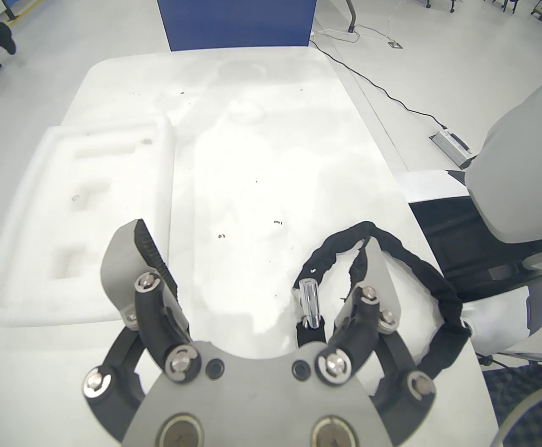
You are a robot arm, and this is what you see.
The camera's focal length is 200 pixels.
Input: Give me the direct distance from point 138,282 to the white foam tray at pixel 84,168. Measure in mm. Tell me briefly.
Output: Estimated: 319 mm.
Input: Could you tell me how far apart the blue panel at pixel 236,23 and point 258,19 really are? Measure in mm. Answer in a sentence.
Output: It's about 59 mm.
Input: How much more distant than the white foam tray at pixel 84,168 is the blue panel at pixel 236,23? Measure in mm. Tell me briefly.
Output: Estimated 218 mm.
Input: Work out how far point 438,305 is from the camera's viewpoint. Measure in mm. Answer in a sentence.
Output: The depth is 239 mm.
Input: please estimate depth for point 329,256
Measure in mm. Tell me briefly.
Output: Looks like 254 mm.
